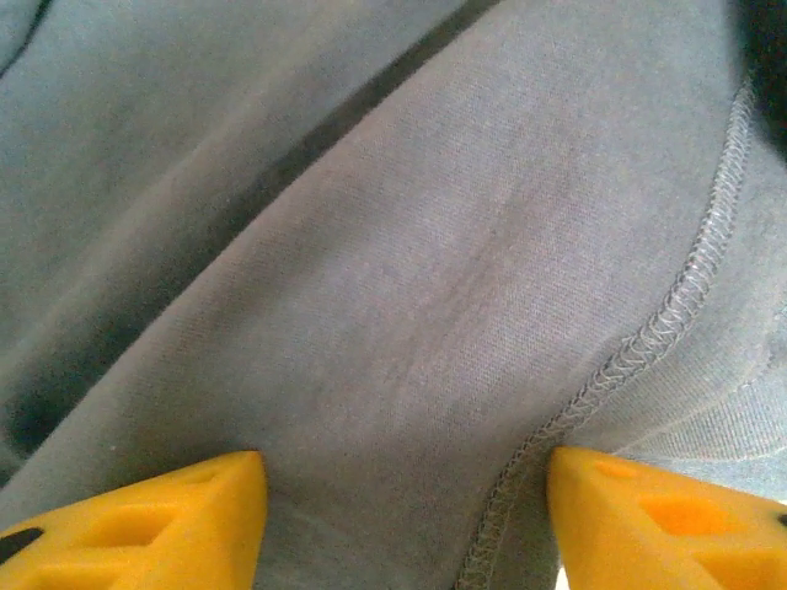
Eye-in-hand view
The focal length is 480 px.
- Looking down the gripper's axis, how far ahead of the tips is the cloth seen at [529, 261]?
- That'd be 1.2 cm.
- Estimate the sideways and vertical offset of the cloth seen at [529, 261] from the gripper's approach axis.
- It's 2.2 cm right and 3.9 cm up in the gripper's frame.
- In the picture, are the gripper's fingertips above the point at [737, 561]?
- Yes.
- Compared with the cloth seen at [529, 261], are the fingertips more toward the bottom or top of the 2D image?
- The fingertips are closer to the bottom edge than the cloth seen at [529, 261].
